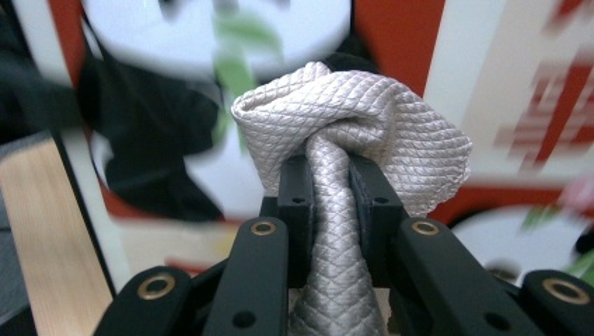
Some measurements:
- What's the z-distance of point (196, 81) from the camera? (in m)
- About 0.122 m
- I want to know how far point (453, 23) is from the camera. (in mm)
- About 109 mm
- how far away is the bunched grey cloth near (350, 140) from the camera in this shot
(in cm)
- About 9.4 cm
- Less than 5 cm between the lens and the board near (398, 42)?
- No
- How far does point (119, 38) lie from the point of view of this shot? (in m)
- About 0.116 m
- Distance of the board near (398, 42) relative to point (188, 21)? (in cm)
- About 7.8 cm
